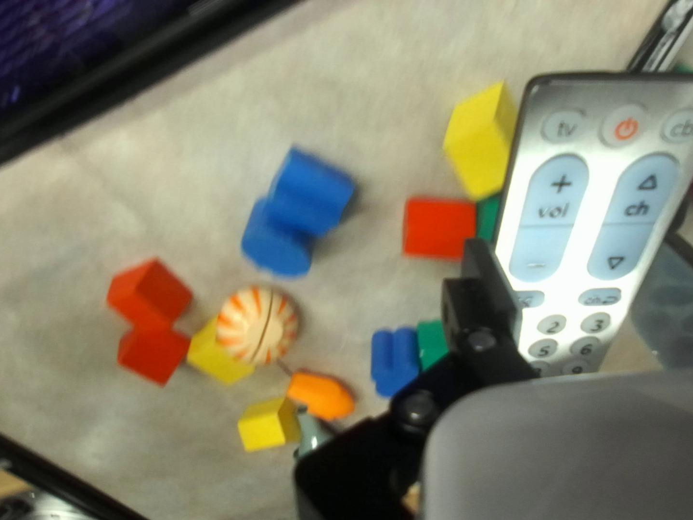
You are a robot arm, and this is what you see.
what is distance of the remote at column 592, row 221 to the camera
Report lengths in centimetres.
13.8 centimetres
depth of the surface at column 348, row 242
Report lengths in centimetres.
35.4 centimetres
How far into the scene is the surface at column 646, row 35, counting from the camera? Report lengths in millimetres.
240 millimetres
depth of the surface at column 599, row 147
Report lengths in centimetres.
12.3 centimetres
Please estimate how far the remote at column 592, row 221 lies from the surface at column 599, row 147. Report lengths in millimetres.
23 millimetres
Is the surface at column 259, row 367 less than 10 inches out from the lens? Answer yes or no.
No
